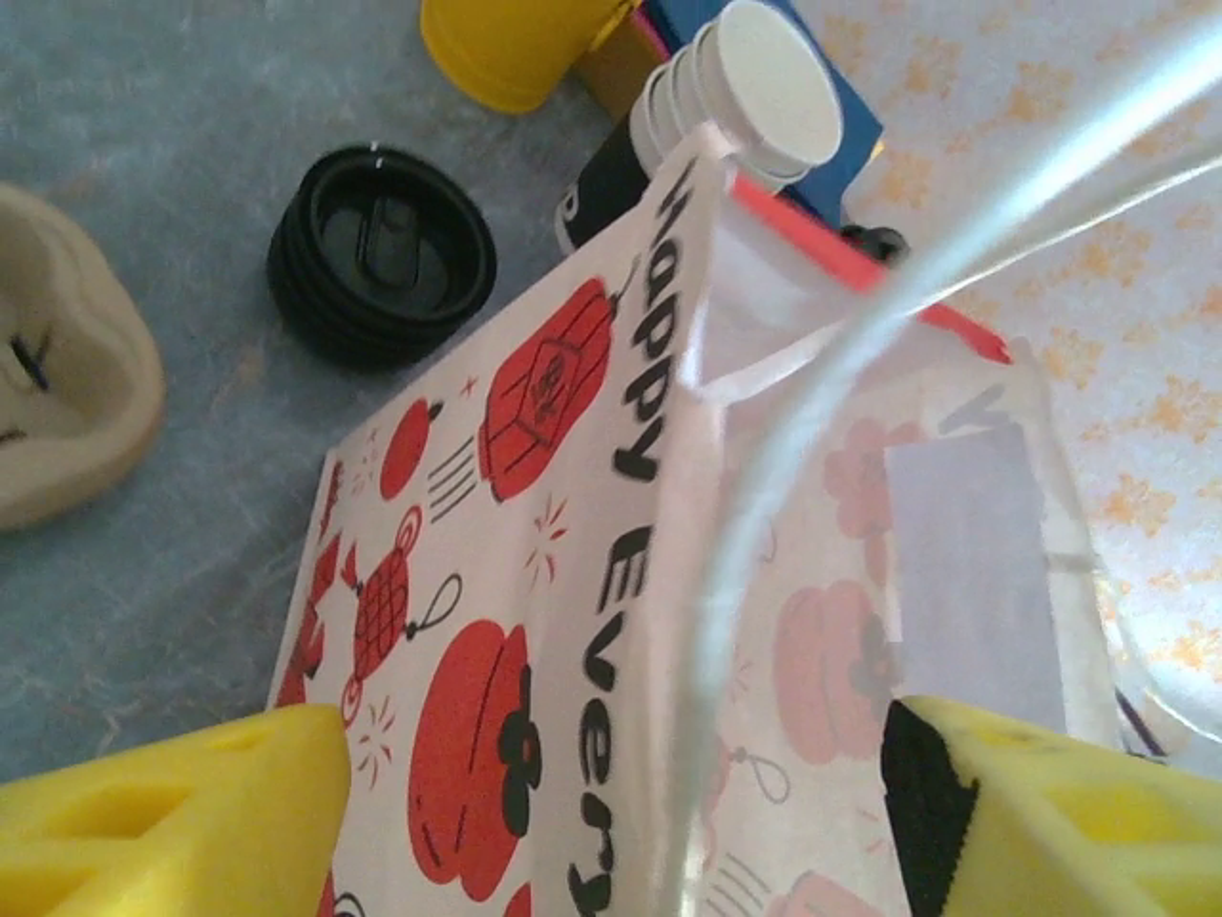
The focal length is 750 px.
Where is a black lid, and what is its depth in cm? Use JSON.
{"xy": [379, 255], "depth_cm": 33.5}
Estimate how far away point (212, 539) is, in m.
0.310
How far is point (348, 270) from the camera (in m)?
0.326
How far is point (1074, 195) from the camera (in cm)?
61.3
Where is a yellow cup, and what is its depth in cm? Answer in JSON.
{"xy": [506, 42], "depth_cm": 42.7}
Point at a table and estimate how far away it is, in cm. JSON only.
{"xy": [172, 115], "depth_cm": 34.9}
